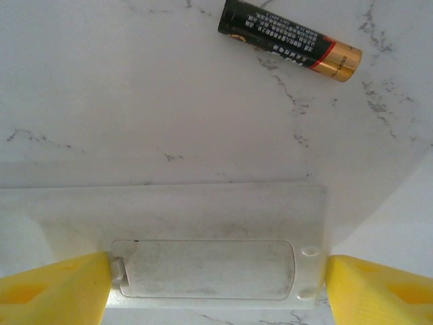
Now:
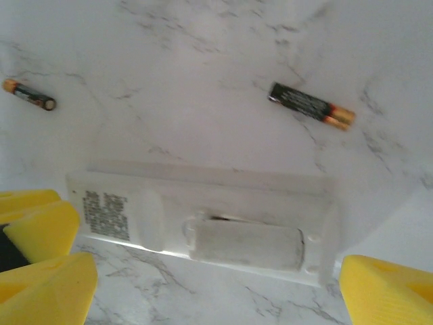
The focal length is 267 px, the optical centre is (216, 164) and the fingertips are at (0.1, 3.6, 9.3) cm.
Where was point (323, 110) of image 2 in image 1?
[315, 47]
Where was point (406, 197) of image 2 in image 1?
[411, 172]
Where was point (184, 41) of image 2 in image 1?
out of view
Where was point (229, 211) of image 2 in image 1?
[171, 228]
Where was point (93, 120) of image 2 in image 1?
out of view
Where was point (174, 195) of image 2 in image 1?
[67, 215]
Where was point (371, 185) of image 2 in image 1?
[369, 160]
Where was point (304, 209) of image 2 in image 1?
[290, 209]
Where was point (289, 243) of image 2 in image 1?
[276, 262]
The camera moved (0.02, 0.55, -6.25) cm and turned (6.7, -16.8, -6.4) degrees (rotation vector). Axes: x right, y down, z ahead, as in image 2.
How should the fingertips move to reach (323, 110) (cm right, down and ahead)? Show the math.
In image 1: (315, 47)
Lens distortion: small
Without the rotation = (315, 47) rotated by (-6.7, 16.8, 6.4) degrees = (424, 83)
Disparity in x = 424 - 323 = 101 px
Pixels from centre = 424 - 216 = 208 px
Depth = (focal length * move right - pixels from centre * move ahead) / disparity = (267 * 0.02 - 208 * (-6.25)) / 101 = (5.34 - (-1300)) / 101 = 1305.34 / 101 = 12.9 cm
Right of the camera = (x - centre x) * depth / focal length = (323 - 216) * 12.9 / 267 = 5.2 cm
Down from the camera = (y - centre y) * depth / focal length = (110 - 164) * 12.9 / 267 = -2.6 cm
From the fingertips = (right, down, depth) - fingertips = (5.2, -2.6, 12.9) - (0.1, 3.6, 9.3) = (5.1, -6.2, 3.6) cm
Between the fingers? no
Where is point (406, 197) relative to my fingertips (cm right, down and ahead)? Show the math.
In image 1: (411, 172)
Lens distortion: small
Without the rotation = (411, 172) rotated by (-6.7, 16.8, 6.4) degrees = (570, 247)
Disparity in x = 570 - 406 = 164 px
Pixels from centre = 570 - 216 = 354 px
Depth = (focal length * move right - pixels from centre * move ahead) / disparity = (267 * 0.02 - 354 * (-6.25)) / 164 = (5.34 - (-2212.5)) / 164 = 2217.84 / 164 = 13.5 cm
Right of the camera = (x - centre x) * depth / focal length = (406 - 216) * 13.5 / 267 = 9.6 cm
Down from the camera = (y - centre y) * depth / focal length = (197 - 164) * 13.5 / 267 = 1.7 cm
From the fingertips = (right, down, depth) - fingertips = (9.6, 1.7, 13.5) - (0.1, 3.6, 9.3) = (9.5, -1.9, 4.2) cm
Between the fingers? no
